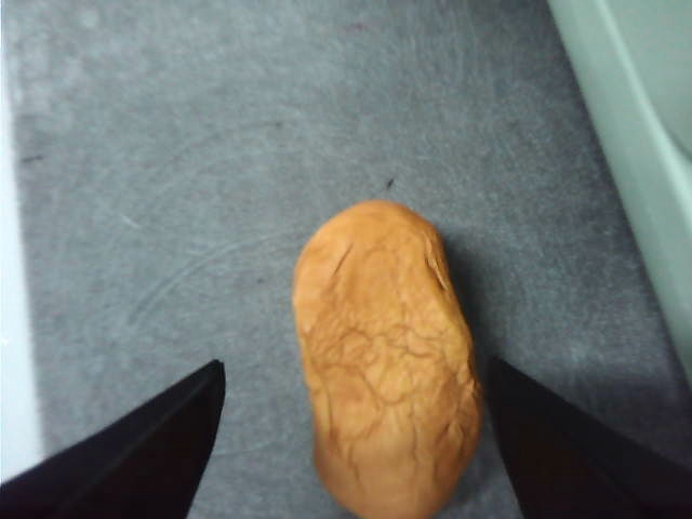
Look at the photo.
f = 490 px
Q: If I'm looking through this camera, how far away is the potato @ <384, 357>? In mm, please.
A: Around 126 mm.
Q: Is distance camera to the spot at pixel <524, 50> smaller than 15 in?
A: Yes.
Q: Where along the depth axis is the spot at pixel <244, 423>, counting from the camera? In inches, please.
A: Close to 6.7 in.
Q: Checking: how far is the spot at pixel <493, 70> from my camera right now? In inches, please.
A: 7.5 in from the camera.
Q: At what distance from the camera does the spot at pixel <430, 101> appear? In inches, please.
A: It's 7.5 in away.
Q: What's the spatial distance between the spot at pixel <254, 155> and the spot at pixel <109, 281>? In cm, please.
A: It comes to 7.3 cm.
